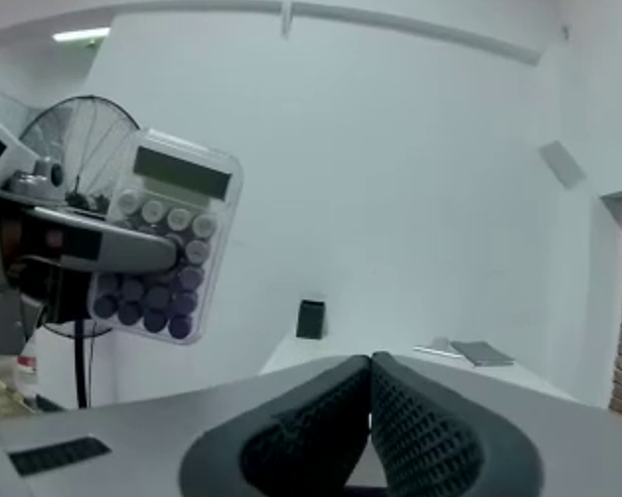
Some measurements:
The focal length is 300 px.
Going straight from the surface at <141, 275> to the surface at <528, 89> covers 168.5 centimetres.
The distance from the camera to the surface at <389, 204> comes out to 117.2 centimetres.
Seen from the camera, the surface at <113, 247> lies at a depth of 18.6 centimetres.
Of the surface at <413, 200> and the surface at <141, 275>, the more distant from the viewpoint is the surface at <413, 200>.
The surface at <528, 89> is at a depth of 109.9 centimetres.
